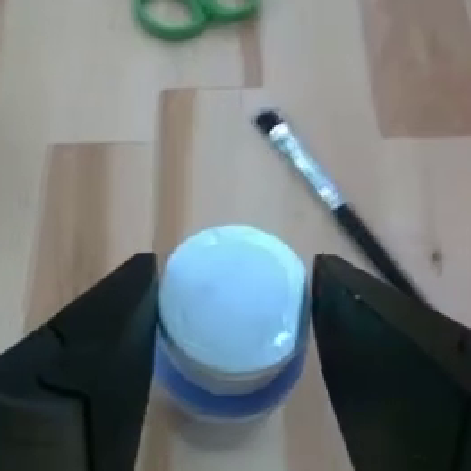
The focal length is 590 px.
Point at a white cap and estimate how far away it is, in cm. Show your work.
Location: (235, 289)
Edge pixels: (232, 226), (232, 378)
Span in the image = 378 - 226 = 152 px
True span ≈ 2.9 cm
Distance = focal length × true span / span in the image = 590 × 2.9 / 152 = 11.3 cm
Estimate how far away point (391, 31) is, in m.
0.251
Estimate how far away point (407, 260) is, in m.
0.202
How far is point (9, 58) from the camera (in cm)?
25.9
